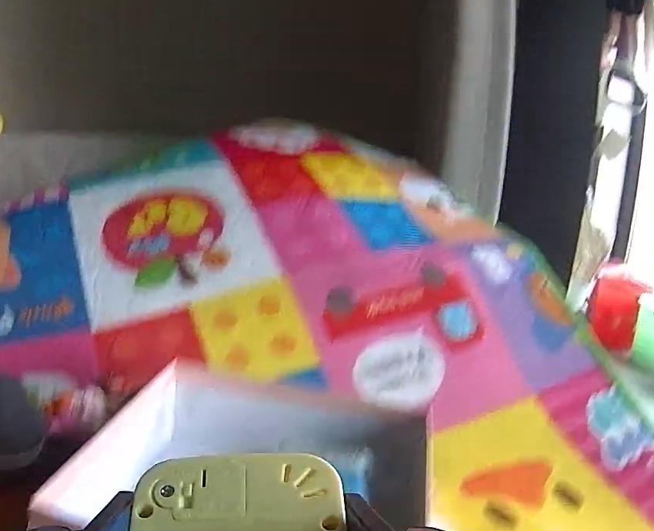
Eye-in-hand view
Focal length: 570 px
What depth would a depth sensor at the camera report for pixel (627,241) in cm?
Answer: 338.8cm
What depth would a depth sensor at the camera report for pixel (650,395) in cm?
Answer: 215.1cm
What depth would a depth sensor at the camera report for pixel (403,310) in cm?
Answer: 57.2cm
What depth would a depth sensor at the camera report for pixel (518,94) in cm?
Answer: 106.3cm
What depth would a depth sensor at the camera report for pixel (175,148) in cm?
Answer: 72.3cm
